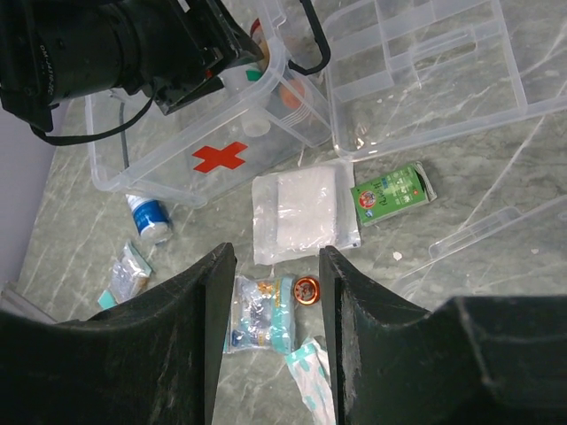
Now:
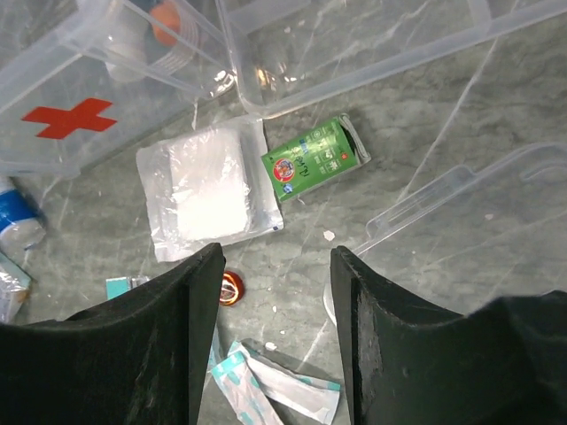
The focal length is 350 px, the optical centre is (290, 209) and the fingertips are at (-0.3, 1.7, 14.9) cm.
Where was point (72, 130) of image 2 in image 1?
[215, 166]
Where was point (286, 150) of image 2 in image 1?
[370, 185]
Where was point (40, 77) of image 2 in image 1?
[220, 123]
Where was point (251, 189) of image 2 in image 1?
[339, 213]
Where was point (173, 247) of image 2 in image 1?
[269, 253]
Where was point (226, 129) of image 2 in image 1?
[325, 167]
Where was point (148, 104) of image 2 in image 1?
[270, 148]
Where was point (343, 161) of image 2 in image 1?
[414, 196]
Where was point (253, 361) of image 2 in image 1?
[322, 353]
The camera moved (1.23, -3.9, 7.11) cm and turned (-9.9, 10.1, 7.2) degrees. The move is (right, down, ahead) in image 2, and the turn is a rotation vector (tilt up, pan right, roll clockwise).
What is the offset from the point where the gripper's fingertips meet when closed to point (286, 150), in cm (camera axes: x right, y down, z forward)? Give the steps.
In image 1: (370, 185)
Lens distortion: small
With the camera's turn undone = (370, 185) rotated by (9.9, -10.1, -7.2) degrees = (301, 118)
Parallax in y = 118 − 150 = -32 px
Pixels from centre = 118 − 209 = -91 px
Depth = (focal length × move down − pixels from centre × move ahead) ÷ parallax = (350 × (-3.9) − (-91) × 7.11) ÷ (-32) = (-1365 − (-647.01)) ÷ (-32) = -717.99 ÷ (-32) = 22.4 cm
Right of the camera = (x − centre x) × depth ÷ focal length = (286 − 290) × 22.4 ÷ 350 = -0.3 cm
Down from the camera = (y − centre y) × depth ÷ focal length = (150 − 209) × 22.4 ÷ 350 = -3.8 cm
Offset = (right, down, depth) − fingertips = (-0.3, -3.8, 22.4) − (-0.3, 1.7, 14.9) = (0.0, -5.5, 7.5) cm
Would the fingertips close on that exact spot? no
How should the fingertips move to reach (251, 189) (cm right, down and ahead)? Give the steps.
In image 1: (339, 213)
Lens distortion: small
With the camera's turn undone = (339, 213) rotated by (9.9, -10.1, -7.2) degrees = (274, 150)
Parallax in y = 150 − 189 = -39 px
Pixels from centre = 150 − 209 = -59 px
Depth = (focal length × move down − pixels from centre × move ahead) ÷ parallax = (350 × (-3.9) − (-59) × 7.11) ÷ (-39) = (-1365 − (-419.49)) ÷ (-39) = -945.51 ÷ (-39) = 24.2 cm
Right of the camera = (x − centre x) × depth ÷ focal length = (251 − 290) × 24.2 ÷ 350 = -2.7 cm
Down from the camera = (y − centre y) × depth ÷ focal length = (189 − 209) × 24.2 ÷ 350 = -1.4 cm
Offset = (right, down, depth) − fingertips = (-2.7, -1.4, 24.2) − (-0.3, 1.7, 14.9) = (-2.4, -3.1, 9.3) cm
Would the fingertips close on that exact spot? no
